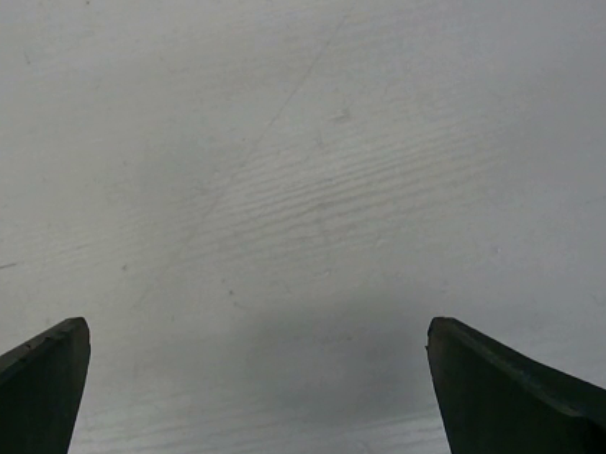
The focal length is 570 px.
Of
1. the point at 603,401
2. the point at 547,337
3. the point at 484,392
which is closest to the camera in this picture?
the point at 603,401

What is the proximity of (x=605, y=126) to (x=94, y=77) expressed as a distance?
0.636 feet

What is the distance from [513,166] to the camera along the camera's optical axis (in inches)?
8.35

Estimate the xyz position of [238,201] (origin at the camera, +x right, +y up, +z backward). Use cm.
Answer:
(-2.5, 1.0, -21.7)

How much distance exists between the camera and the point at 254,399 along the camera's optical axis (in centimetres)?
21.2

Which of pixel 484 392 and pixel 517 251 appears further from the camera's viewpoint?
pixel 517 251

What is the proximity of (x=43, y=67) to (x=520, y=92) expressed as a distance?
0.608 feet

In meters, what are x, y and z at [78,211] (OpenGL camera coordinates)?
(-0.090, 0.006, -0.220)

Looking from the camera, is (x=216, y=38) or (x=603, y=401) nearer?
(x=603, y=401)

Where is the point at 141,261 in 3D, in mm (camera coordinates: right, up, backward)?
(-63, -14, -218)

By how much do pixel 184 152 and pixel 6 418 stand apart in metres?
0.14

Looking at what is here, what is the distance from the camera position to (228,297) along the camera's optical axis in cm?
21.5

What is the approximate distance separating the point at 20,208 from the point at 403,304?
156 millimetres

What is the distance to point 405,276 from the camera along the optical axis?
0.21 m

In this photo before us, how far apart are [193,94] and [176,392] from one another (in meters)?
0.12

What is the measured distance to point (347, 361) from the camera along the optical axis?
0.21 m

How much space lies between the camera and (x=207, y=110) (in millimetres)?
220

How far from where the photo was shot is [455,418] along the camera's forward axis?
129 mm

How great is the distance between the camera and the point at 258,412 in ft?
0.69

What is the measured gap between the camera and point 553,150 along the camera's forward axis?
21.2 cm

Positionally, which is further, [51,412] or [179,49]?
[179,49]

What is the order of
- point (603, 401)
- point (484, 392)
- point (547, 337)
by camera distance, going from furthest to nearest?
point (547, 337) → point (484, 392) → point (603, 401)

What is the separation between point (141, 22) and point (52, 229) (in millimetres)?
90
